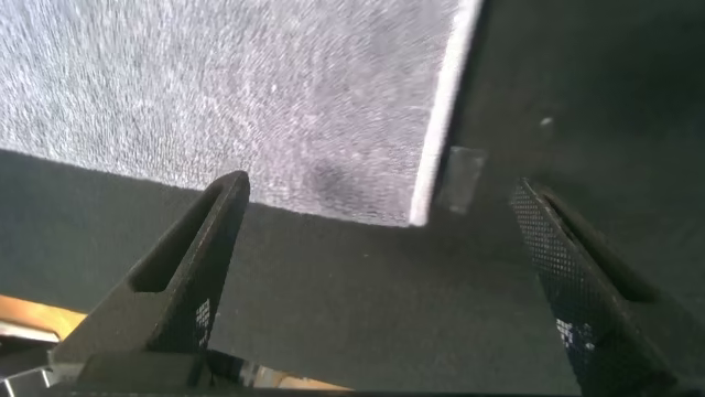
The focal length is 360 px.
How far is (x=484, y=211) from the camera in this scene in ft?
0.517

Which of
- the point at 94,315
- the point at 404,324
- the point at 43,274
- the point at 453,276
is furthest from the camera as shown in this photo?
the point at 43,274

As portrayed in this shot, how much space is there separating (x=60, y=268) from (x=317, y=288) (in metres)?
0.189

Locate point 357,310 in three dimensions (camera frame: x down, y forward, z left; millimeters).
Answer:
(62, 206, -4)

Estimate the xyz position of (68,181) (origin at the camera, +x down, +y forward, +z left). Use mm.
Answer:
(-12, 202, 161)

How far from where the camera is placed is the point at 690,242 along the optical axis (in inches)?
5.73

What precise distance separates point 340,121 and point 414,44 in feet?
0.132

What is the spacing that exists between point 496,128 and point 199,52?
4.74 inches

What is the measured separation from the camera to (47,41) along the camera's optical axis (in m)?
0.152

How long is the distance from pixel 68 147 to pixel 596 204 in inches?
9.79

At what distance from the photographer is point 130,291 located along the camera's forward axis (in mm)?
78

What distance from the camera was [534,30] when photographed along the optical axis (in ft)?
0.394

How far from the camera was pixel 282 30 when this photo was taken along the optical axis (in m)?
0.130

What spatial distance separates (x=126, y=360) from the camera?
0.208 feet

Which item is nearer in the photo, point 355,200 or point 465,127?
point 465,127

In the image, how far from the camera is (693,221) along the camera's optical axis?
141mm

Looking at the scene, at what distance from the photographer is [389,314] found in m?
0.203

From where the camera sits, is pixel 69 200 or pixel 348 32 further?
pixel 69 200

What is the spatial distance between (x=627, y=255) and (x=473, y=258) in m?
0.064

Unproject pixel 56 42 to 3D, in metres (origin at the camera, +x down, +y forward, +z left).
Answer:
(-0.069, 0.152, 0.126)

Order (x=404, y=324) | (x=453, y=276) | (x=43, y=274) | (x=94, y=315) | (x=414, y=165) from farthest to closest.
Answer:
(x=43, y=274) > (x=404, y=324) > (x=453, y=276) > (x=414, y=165) > (x=94, y=315)

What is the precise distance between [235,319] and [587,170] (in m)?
0.213
